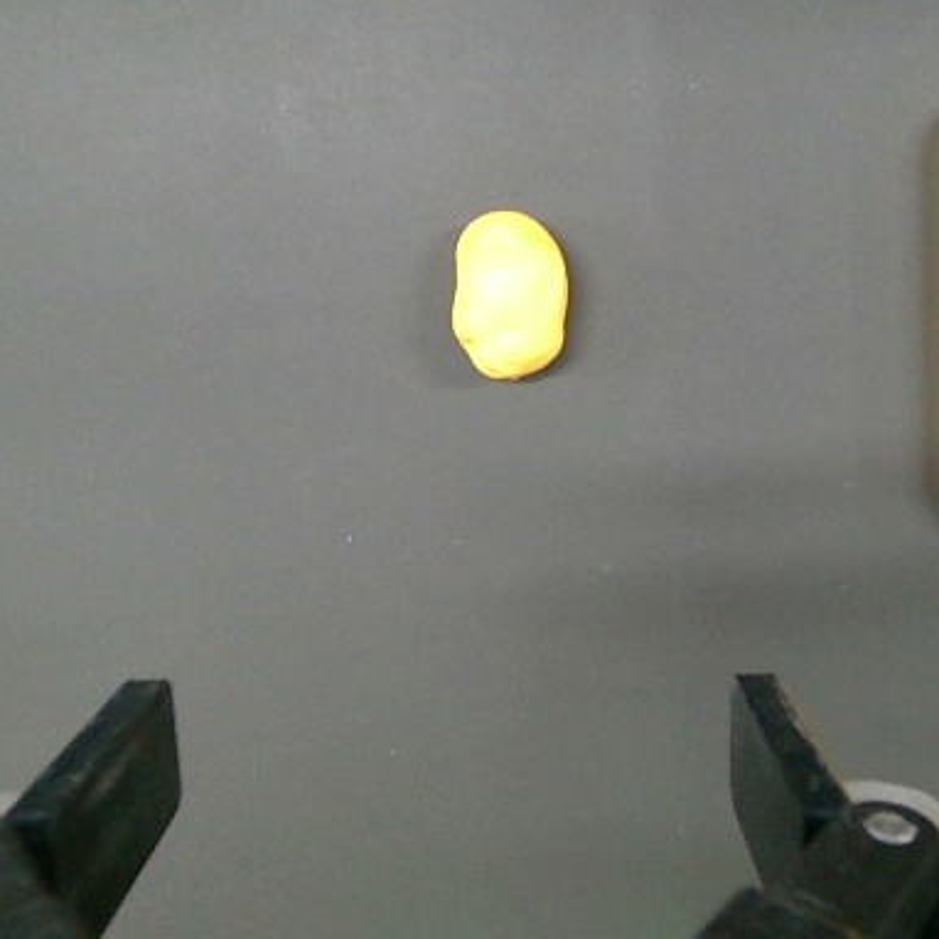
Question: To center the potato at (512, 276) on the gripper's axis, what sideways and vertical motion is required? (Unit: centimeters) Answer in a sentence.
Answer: To center the potato at (512, 276) on the tool axis, the gripper moves 0.7 centimetres right and 8.7 centimetres up.

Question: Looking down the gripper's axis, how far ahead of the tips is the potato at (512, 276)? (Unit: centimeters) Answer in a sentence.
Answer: The approach-axis offset between the TCP and the potato at (512, 276) is 36.8 centimetres.

